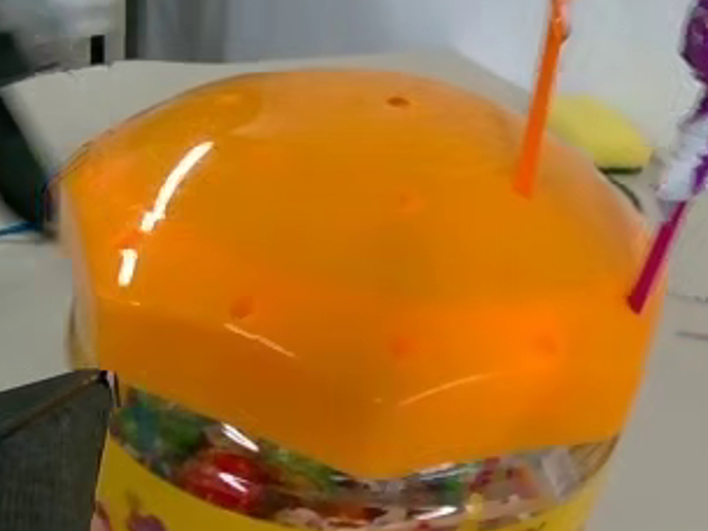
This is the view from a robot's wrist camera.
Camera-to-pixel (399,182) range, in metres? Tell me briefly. Roughly 0.186 metres.
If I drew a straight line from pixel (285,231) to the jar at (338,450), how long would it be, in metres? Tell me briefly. ~0.043 metres
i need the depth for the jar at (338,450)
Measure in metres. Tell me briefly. 0.167 metres.
